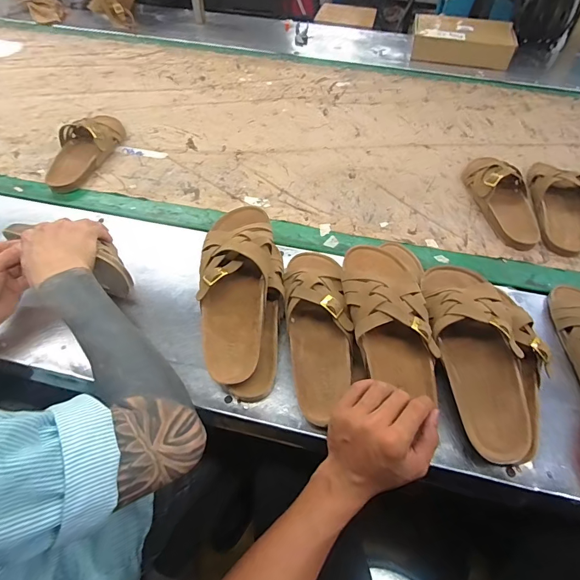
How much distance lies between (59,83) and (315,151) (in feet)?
2.439

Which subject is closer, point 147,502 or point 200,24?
point 147,502

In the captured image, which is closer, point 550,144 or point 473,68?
point 550,144

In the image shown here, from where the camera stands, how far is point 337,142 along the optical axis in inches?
33.40

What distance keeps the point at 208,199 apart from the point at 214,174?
0.267ft

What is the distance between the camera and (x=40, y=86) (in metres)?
0.989

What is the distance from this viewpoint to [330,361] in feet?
1.654

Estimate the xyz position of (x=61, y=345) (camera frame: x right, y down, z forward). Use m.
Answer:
(-0.331, 0.079, 0.560)

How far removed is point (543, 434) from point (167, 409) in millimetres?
453

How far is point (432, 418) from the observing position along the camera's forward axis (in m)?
0.429

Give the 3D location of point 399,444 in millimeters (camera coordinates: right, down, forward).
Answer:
(113, 157, 387)

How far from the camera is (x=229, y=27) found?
4.329 ft

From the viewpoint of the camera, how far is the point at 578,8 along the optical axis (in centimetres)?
111.3

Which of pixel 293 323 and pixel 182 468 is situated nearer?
pixel 182 468

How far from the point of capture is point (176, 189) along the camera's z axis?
75.3cm

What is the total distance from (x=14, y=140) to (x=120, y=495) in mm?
877

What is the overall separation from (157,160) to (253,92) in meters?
0.369

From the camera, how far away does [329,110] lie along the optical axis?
0.940 meters

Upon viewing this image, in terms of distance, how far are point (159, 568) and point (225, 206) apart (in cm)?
71.7

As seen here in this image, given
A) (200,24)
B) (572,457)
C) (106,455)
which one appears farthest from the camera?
(200,24)

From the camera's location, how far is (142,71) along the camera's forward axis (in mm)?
1048

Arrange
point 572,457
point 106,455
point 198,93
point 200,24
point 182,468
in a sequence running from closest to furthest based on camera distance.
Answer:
point 106,455 < point 182,468 < point 572,457 < point 198,93 < point 200,24

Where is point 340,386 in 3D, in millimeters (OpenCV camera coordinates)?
(67, 123, 487)
